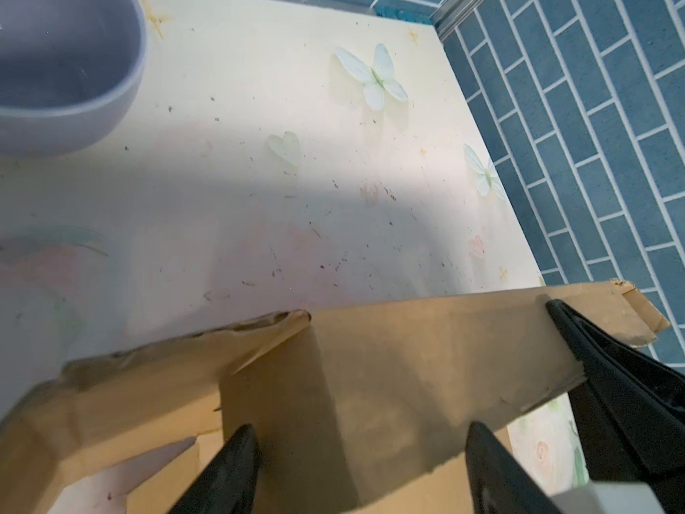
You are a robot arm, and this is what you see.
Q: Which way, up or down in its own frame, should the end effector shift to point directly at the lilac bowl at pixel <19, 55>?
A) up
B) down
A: A
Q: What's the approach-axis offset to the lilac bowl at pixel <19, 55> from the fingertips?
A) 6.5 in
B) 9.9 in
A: A
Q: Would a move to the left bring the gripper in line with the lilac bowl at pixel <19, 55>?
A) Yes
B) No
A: A
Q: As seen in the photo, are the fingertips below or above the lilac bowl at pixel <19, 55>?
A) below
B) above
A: A
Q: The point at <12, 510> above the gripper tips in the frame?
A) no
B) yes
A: A
